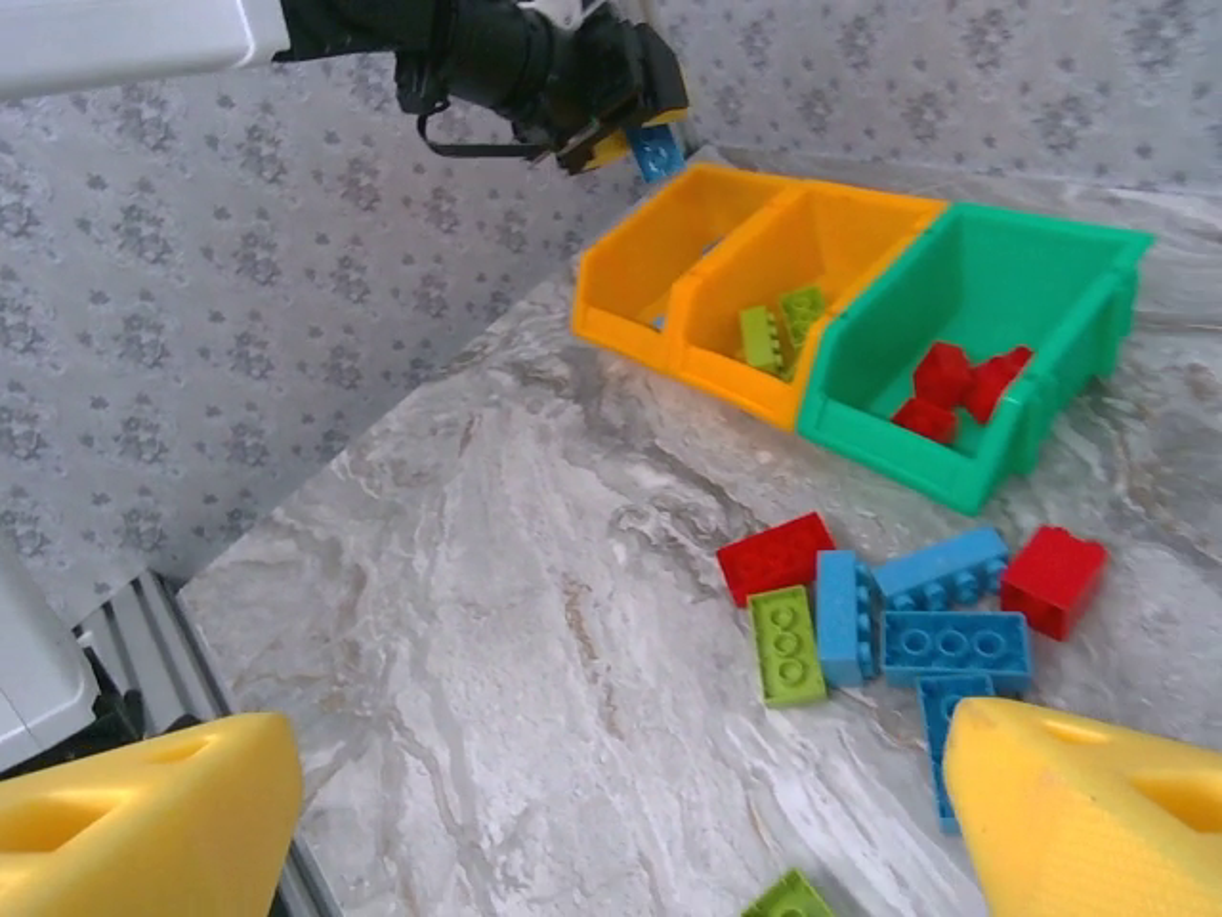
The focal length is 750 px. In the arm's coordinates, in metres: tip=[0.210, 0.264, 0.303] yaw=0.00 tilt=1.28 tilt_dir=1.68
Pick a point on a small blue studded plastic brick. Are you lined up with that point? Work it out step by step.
Small blue studded plastic brick: pixel (951, 640)
Going straight down, the gripper lands: below the picture
Offset right in the picture ≈ 0.075 m
Offset up in the picture ≈ 0.157 m
Picture right, in the arm's axes = (cos(yaw), sin(yaw)) = (cos(0.00), sin(0.00)) = (1.000, 0.000)
Picture up, in the arm's axes = (-sin(yaw), cos(yaw)) = (0.000, 1.000)
Move = offset right × picture right + offset up × picture up = 0.075 × (1.000, 0.000) + 0.157 × (0.000, 1.000) = (0.075, 0.157) m
New position = tip + move = (0.210, 0.264) + (0.075, 0.157) = (0.285, 0.421) m
Length of the move = √(0.075² + 0.157²) = 0.174 m
Lined up (within 0.02 m)? 0.174 ≥ 0.02, so no
